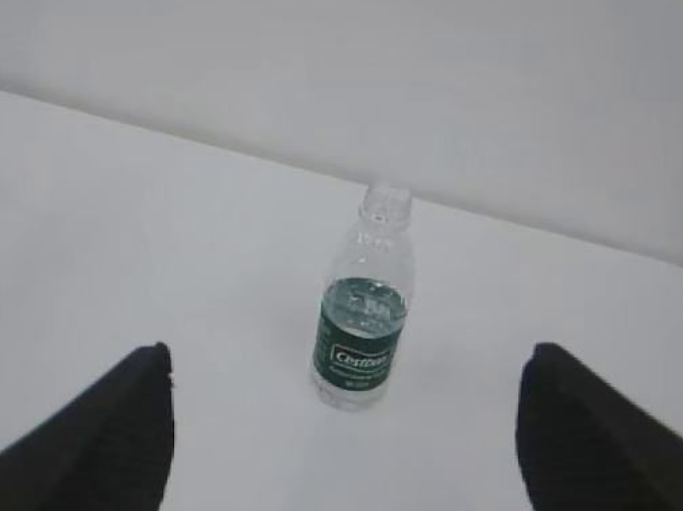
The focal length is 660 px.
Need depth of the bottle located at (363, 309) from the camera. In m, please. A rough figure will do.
0.42 m

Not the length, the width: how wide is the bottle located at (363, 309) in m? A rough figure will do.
0.06 m

